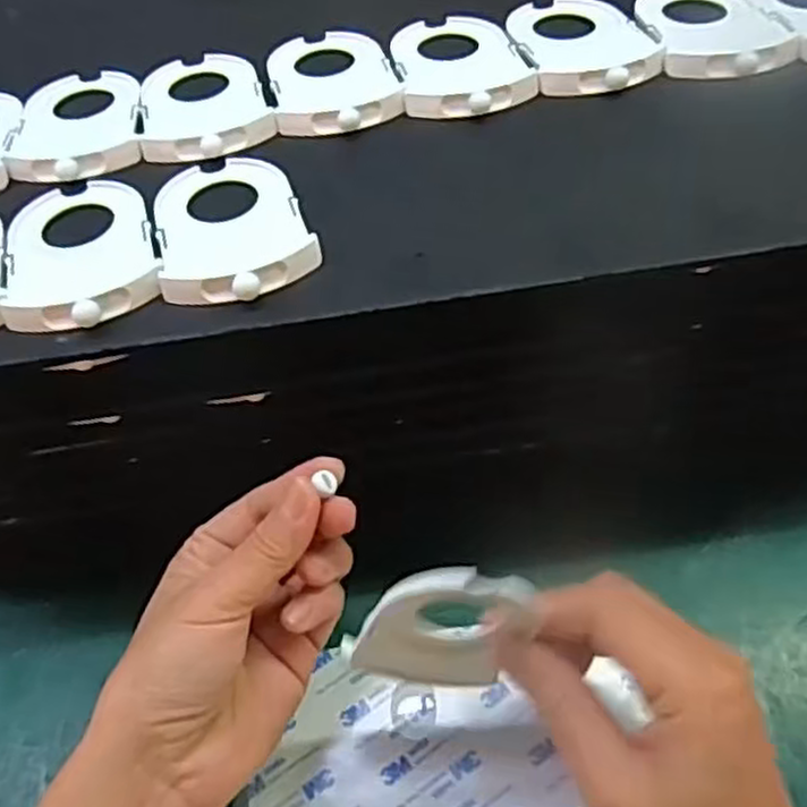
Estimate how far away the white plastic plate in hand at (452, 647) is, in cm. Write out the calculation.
Edge pixels: (349, 665), (534, 590)
True size ≈ 6.8 cm
Size in pixels = sqrt((534 - 349)^2 + (665 - 590)^2) = 200 px
Focal length ≈ 830 px
Distance from the camera = focal length * true size / size in pixels = 830 * 6.8 / 200 = 28.2 cm
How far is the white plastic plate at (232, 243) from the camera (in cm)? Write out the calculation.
Edge pixels: (155, 238), (318, 238)
True size ≈ 6.3 cm
Size in pixels = 318 - 155 = 163 px
Distance from the camera = focal length * true size / size in pixels = 830 * 6.3 / 163 = 32.1 cm
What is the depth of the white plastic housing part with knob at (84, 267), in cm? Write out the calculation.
Edge pixels: (3, 262), (159, 263)
True size ≈ 6.1 cm
Size in pixels = sqrt((159 - 3)^2 + (263 - 262)^2) = 156 px
Distance from the camera = focal length * true size / size in pixels = 830 * 6.1 / 156 = 32.5 cm
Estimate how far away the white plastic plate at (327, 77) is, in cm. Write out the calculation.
Edge pixels: (269, 84), (401, 84)
True size ≈ 6.2 cm
Size in pixels = 401 - 269 = 132 px
Distance from the camera = focal length * true size / size in pixels = 830 * 6.2 / 132 = 39.0 cm
